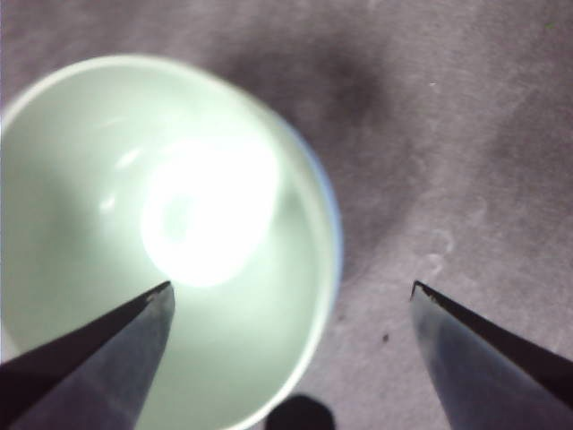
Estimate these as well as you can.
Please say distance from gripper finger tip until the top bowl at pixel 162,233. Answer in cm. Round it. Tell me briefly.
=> The separation between the fingertips and the top bowl at pixel 162,233 measures 11 cm.
